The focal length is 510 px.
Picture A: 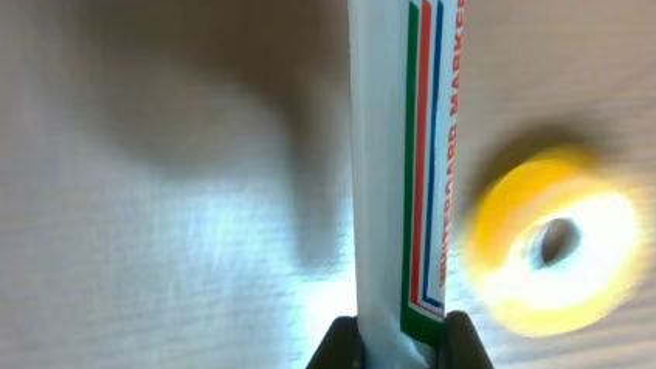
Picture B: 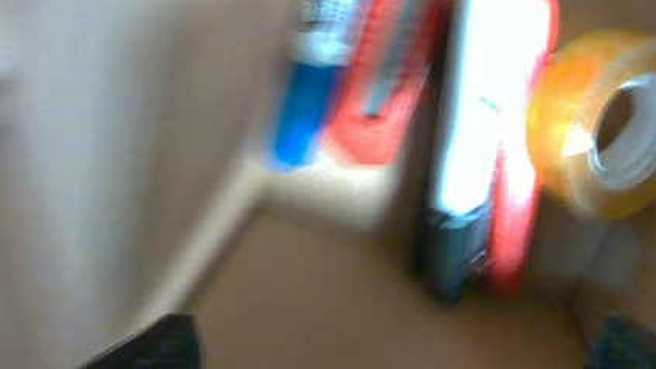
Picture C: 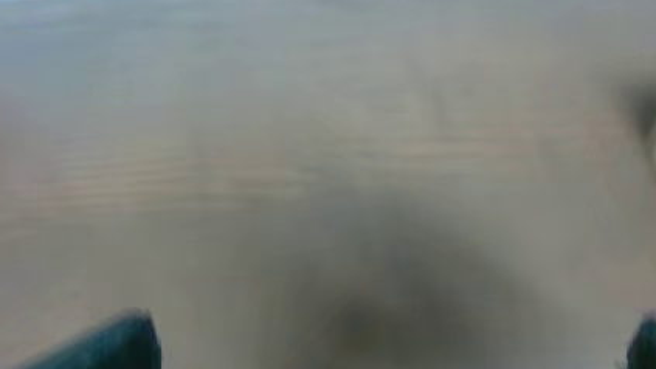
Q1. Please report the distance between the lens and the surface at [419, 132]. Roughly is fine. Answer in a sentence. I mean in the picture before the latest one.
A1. The surface at [419, 132] sits 169 mm from the camera.

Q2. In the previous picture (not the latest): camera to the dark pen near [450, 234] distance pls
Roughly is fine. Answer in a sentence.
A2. Seen from the camera, the dark pen near [450, 234] lies at a depth of 156 mm.

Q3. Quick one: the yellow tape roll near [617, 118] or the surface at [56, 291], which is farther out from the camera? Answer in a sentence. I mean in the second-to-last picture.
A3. Of the surface at [56, 291] and the yellow tape roll near [617, 118], the camera is farther from the surface at [56, 291].

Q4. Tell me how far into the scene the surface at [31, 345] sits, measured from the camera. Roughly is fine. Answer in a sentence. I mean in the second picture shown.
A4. The camera is separated from the surface at [31, 345] by 240 mm.

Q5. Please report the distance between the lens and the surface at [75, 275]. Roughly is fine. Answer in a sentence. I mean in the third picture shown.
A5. The image puts the surface at [75, 275] at a depth of 371 mm.

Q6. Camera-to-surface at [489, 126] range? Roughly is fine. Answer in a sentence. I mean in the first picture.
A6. The surface at [489, 126] is at a depth of 155 mm.

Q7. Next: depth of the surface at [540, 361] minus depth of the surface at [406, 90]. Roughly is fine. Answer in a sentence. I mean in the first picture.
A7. The camera's distance to the surface at [540, 361] is greater than its distance to the surface at [406, 90] by 125 mm.

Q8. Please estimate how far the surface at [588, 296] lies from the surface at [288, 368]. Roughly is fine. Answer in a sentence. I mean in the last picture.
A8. The 3D distance between the surface at [588, 296] and the surface at [288, 368] comes to 185 mm.

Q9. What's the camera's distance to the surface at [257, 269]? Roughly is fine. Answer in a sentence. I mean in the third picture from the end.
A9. Looking through the camera, the surface at [257, 269] is about 160 mm away.

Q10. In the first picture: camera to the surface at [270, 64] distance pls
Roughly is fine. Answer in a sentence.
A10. The surface at [270, 64] sits 140 mm from the camera.

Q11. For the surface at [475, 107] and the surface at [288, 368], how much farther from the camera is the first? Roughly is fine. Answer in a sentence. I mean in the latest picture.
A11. The front-to-back separation from the surface at [288, 368] back to the surface at [475, 107] is 93 mm.

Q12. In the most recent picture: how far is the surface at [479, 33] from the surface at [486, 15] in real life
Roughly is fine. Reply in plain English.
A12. Straight-line distance, the surface at [486, 15] to the surface at [479, 33]: 29 mm.

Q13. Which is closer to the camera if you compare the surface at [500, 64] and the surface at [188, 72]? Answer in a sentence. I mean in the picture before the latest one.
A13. Between the surface at [500, 64] and the surface at [188, 72], the one more in the foreground is the surface at [500, 64].

